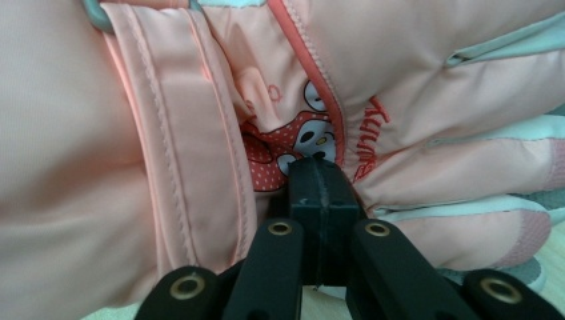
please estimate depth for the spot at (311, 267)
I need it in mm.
77 mm

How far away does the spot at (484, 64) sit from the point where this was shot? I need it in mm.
101 mm

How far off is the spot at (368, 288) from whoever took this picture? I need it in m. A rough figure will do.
0.06 m

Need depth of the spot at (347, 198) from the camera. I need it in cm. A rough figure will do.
8 cm

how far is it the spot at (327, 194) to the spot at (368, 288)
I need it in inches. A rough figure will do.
1 in

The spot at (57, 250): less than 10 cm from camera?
yep

